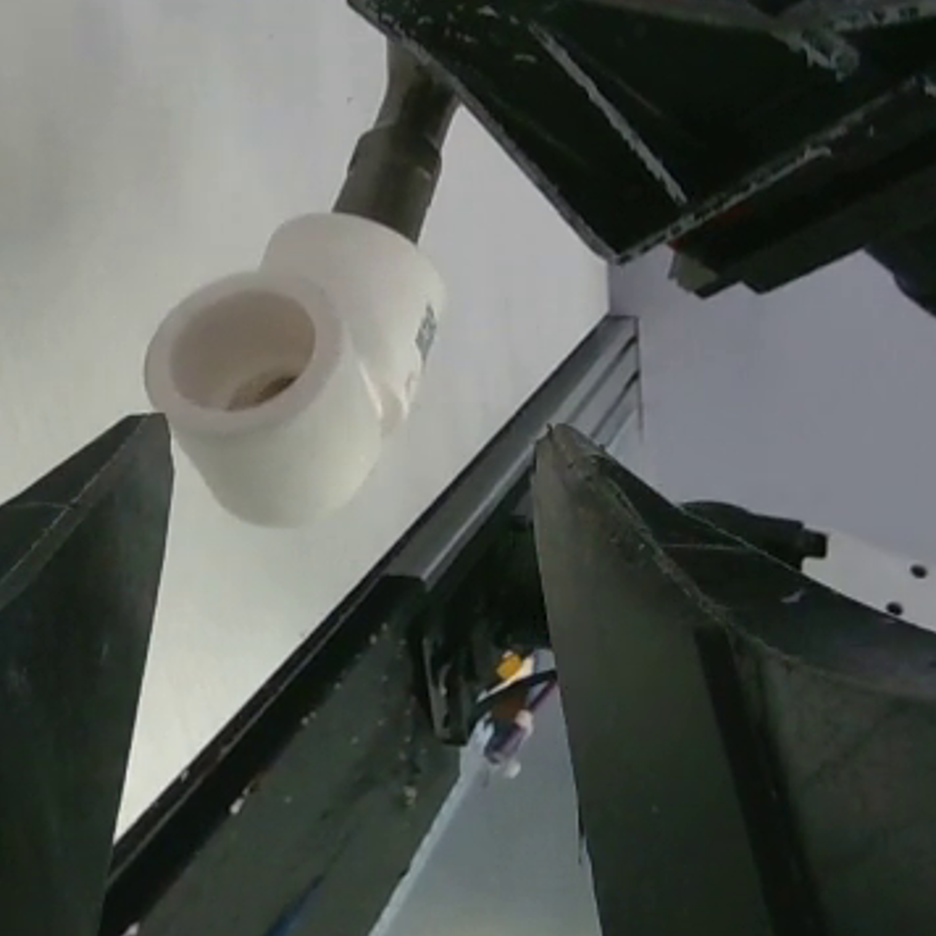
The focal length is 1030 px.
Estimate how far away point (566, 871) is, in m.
0.66
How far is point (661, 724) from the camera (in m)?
0.09
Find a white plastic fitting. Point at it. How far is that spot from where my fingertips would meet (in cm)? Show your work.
Where the fingertips would meet: pixel (346, 452), depth ~ 14.9 cm
White plastic fitting: pixel (282, 372), depth ~ 17.9 cm
Forward = object depth - fingertip depth = 17.9 - 14.9 = 3.0 cm
Right of the fingertips ~ -1.1 cm
Down from the fingertips ~ -1.0 cm
Distance = sqrt(forward**2 + right**2 + down**2) = sqrt(3.0**2 + (-1.1)**2 + (-1.0)**2) = 3.3 cm
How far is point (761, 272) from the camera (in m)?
0.20
